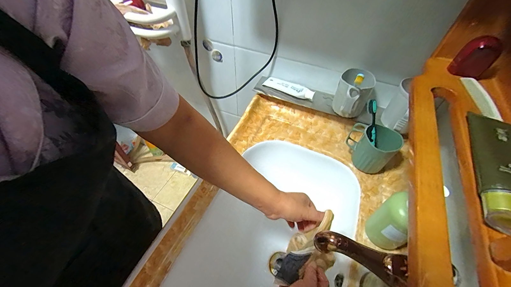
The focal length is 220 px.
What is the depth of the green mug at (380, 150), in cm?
55.2
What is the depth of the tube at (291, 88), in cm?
68.3
